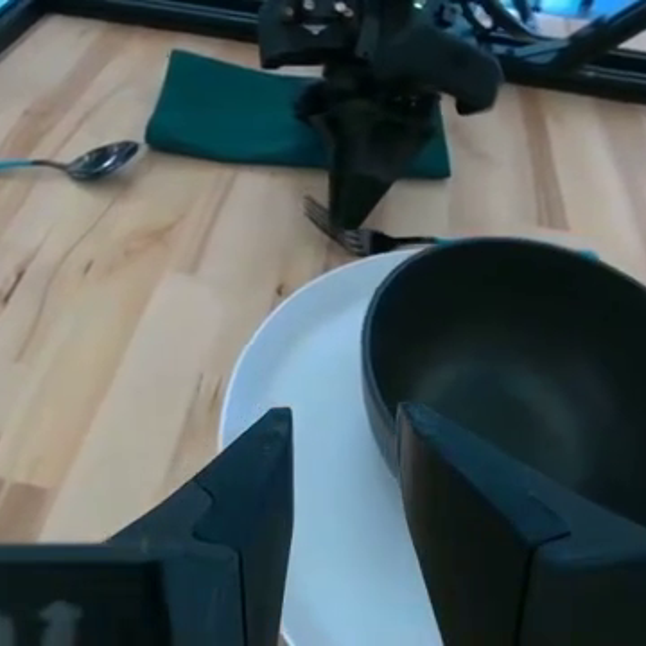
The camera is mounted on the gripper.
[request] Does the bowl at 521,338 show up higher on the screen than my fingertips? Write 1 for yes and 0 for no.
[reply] 1
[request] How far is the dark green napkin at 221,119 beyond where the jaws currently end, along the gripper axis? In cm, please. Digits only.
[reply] 38.3
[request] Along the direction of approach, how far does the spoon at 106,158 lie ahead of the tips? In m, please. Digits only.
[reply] 0.327
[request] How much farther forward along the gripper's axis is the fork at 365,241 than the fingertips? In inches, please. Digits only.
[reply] 11.4
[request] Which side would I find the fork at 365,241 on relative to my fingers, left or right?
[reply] right
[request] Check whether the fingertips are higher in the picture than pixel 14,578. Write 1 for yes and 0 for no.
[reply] 1
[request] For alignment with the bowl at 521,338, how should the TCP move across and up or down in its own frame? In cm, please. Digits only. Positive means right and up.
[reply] [10.6, -4.8]
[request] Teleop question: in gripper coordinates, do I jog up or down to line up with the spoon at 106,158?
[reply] up
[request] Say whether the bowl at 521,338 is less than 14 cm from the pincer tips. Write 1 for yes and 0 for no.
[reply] 0
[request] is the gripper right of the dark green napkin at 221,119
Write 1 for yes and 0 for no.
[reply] 1
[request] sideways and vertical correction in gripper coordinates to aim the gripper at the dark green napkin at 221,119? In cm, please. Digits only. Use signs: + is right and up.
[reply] [-6.4, 5.5]
